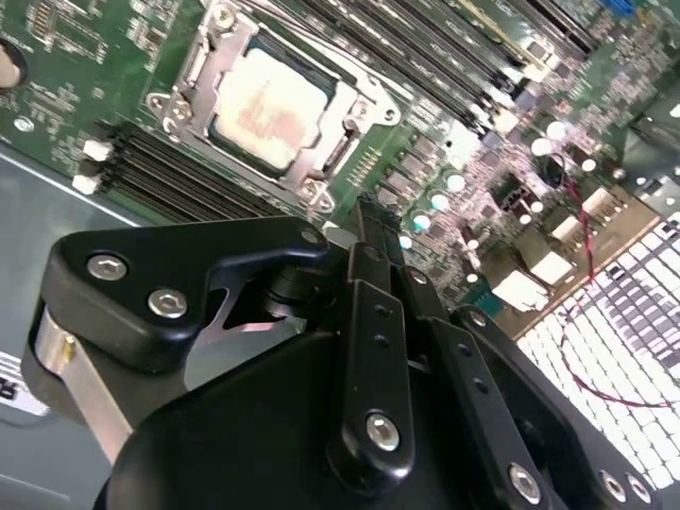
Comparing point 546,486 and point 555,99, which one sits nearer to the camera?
point 546,486

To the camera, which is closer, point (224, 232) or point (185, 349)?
point (185, 349)

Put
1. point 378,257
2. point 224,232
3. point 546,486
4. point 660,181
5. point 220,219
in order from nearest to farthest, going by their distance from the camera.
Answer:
1. point 546,486
2. point 224,232
3. point 378,257
4. point 660,181
5. point 220,219

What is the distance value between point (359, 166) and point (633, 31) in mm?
127

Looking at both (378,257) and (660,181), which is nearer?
(378,257)

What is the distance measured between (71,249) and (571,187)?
19.2 centimetres

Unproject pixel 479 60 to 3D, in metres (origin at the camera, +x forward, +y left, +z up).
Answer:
(0.178, -0.060, 0.082)

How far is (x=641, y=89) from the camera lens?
18.5 cm

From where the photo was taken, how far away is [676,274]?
164mm

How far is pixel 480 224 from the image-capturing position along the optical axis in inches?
8.82

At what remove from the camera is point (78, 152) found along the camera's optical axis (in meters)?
0.212

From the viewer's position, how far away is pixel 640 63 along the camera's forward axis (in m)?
0.179

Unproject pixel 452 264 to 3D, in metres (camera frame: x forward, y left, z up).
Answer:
(0.238, -0.064, -0.006)

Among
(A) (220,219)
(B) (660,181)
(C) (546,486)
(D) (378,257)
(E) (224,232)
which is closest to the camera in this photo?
(C) (546,486)

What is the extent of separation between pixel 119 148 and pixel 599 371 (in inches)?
9.20

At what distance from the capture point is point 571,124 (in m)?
0.194

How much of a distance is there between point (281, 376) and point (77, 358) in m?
0.035

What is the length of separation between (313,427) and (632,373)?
0.481ft

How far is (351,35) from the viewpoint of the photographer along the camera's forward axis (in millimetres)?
177

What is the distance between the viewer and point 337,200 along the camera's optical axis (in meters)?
0.220

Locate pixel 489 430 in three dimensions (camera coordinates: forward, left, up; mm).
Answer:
(71, -25, -30)

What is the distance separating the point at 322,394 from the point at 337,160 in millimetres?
147

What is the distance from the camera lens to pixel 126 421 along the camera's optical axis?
62mm
